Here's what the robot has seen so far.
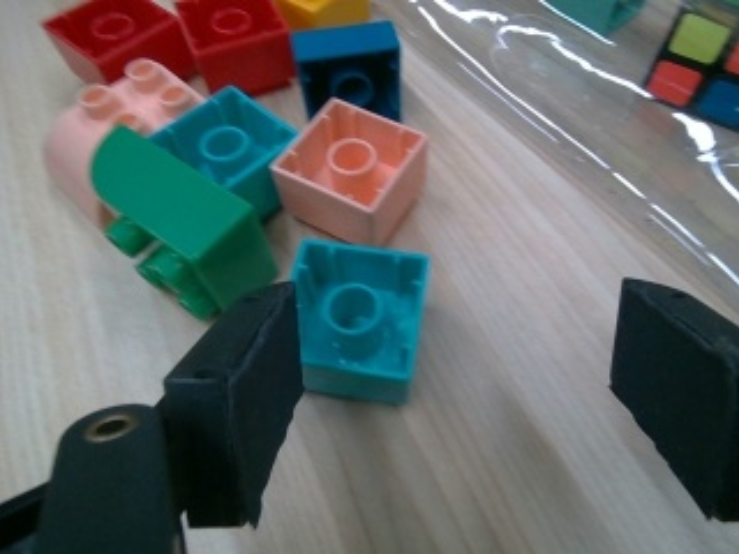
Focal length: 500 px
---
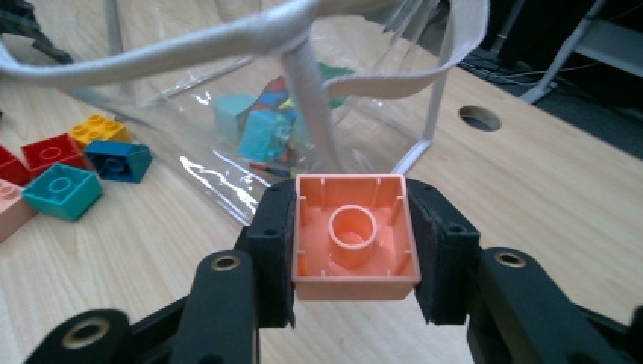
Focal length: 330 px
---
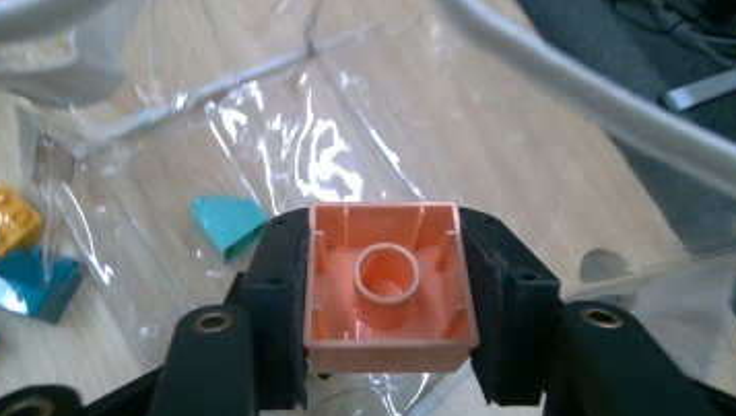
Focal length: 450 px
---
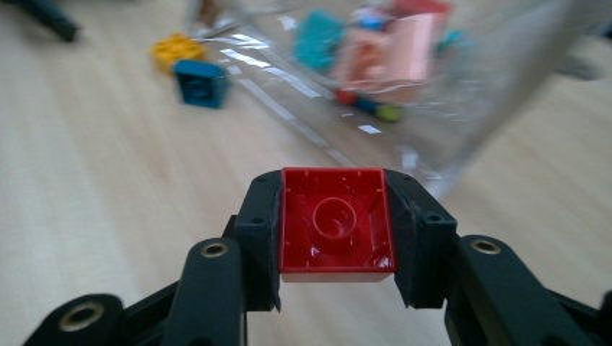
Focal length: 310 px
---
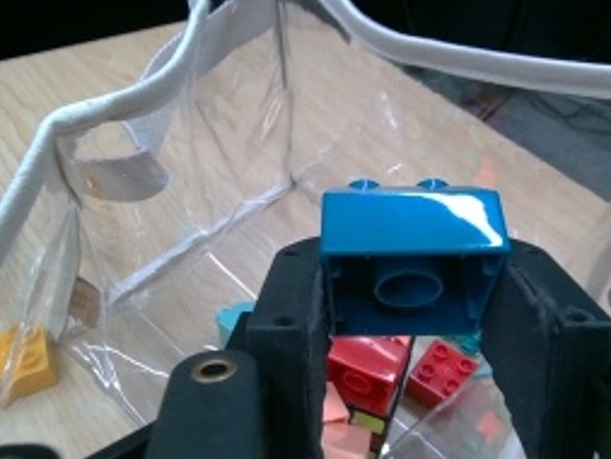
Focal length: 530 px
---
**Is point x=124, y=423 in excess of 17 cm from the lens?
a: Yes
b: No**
a

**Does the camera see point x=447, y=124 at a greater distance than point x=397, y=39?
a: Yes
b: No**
a

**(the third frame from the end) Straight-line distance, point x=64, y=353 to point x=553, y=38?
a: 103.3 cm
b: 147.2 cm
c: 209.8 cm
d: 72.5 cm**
b

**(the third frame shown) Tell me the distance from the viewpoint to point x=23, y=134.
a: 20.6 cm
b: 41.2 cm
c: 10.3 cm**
a

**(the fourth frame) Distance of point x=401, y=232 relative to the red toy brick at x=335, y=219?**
2.0 cm.

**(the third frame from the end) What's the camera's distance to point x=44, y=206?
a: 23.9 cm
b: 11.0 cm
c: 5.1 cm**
a

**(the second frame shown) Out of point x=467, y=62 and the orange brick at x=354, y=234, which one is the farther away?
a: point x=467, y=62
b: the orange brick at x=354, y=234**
a

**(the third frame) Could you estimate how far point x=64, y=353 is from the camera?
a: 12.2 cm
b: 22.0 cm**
b

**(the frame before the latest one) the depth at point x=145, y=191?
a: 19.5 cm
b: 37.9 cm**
a

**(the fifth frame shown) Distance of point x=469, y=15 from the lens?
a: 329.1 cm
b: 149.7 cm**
b

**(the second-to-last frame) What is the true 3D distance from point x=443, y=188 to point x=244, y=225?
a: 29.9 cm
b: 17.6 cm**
b

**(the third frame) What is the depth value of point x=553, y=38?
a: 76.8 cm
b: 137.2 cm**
b

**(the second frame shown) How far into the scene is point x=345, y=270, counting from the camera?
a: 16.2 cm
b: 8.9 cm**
b

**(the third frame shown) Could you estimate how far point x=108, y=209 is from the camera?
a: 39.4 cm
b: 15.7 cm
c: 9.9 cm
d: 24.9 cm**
d

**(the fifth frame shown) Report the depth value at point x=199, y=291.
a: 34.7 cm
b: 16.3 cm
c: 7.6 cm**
a

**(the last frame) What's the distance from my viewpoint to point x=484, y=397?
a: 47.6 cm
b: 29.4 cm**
b

